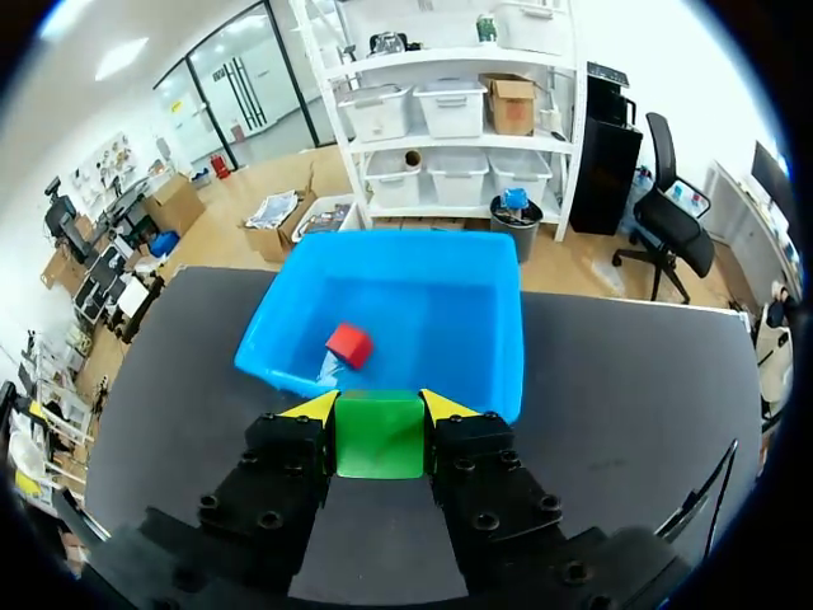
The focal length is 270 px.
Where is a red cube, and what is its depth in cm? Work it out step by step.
Location: (351, 346)
Edges: (333, 333), (368, 356)
Size in the image = √((368 - 333)² + (356 - 333)²) = 42 px
Actual size ≈ 3.8 cm
Depth = focal length × actual size / size in the image = 270 × 3.8 / 42 = 24.4 cm
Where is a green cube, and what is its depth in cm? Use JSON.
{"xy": [379, 425], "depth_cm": 9.0}
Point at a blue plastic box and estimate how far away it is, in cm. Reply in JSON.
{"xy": [433, 295], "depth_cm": 28.5}
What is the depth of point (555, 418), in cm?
18.1
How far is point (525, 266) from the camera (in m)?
1.200
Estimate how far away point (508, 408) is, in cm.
13.7
